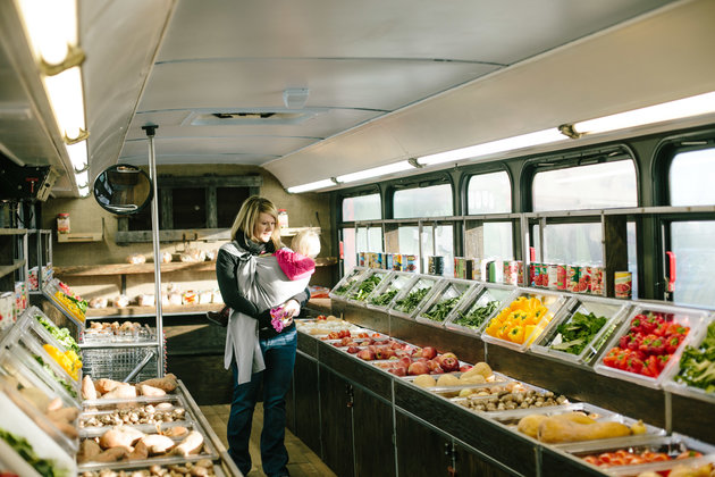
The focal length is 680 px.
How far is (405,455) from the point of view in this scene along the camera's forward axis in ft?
13.7

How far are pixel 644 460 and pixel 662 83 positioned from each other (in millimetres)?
1582

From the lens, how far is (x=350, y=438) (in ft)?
16.5

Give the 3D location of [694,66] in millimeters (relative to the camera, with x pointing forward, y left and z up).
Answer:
(2717, -1341, 685)

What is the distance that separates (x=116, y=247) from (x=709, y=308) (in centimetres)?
736

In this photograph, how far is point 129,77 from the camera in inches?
93.7

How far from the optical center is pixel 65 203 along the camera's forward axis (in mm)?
8609

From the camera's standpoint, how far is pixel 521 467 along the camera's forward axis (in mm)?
3045

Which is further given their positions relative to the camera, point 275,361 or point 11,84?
point 275,361

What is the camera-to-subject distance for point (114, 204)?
5.78 metres

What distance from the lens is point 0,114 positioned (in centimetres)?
228

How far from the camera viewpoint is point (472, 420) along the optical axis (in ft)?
11.3

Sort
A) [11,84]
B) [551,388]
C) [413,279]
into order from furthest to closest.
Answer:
[413,279] → [551,388] → [11,84]

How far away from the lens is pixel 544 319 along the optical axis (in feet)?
13.5

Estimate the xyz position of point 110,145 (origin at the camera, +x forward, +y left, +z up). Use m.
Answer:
(4.46, 1.62, 0.61)

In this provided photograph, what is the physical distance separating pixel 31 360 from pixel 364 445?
2.45 meters

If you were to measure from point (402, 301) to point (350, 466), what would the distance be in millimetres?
1533

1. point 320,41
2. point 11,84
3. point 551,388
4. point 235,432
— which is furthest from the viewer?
point 235,432

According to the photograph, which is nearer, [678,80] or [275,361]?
[678,80]

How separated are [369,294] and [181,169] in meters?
3.74

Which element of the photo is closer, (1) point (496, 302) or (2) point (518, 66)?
(2) point (518, 66)

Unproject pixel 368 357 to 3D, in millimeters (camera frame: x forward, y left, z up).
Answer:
(4965, -79, -864)

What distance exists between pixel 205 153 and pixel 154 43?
5.75 m
